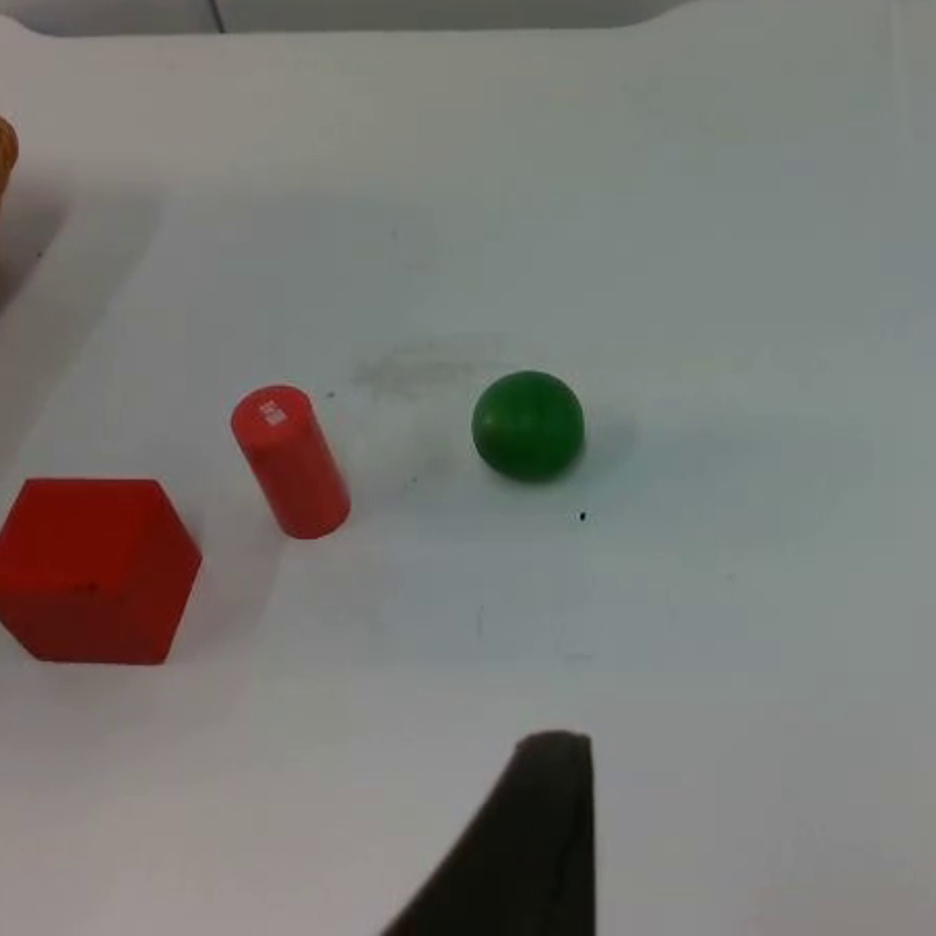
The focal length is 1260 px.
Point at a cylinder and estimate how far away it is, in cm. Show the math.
Location: (292, 463)
Edge pixels: (258, 479), (328, 444)
Span in the image = sqrt((328 - 258)**2 + (479 - 444)**2) = 78 px
Physical span ~ 2.8 cm
Depth = focal length * physical span / span in the image = 1260 * 2.8 / 78 = 45.2 cm
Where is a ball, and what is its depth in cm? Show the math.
Location: (532, 424)
Edge pixels: (527, 370), (527, 482)
Span in the image = 482 - 370 = 112 px
Physical span ~ 4.4 cm
Depth = focal length * physical span / span in the image = 1260 * 4.4 / 112 = 49.5 cm
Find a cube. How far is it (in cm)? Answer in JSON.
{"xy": [89, 573], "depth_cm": 42.7}
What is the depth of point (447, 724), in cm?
43.6
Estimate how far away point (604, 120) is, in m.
0.67
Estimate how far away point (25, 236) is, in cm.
62.7
